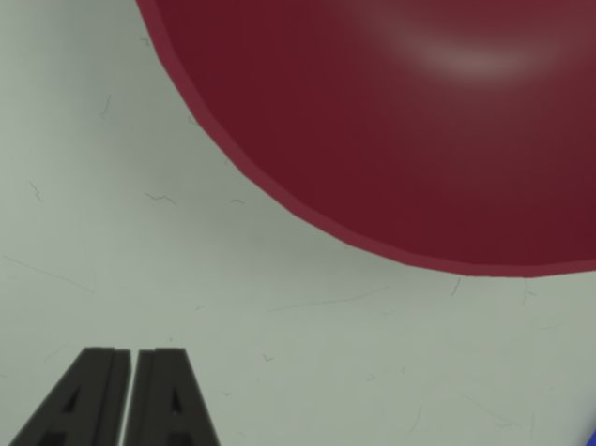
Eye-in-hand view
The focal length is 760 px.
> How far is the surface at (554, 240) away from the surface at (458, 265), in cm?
Straight line: 2.1 cm.
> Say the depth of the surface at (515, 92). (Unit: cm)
Roughly 17.2 cm.
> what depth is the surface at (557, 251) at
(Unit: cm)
That's 15.7 cm.
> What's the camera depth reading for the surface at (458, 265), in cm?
It's about 15.4 cm away.
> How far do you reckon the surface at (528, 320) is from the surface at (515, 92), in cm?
About 8.0 cm, straight-line.
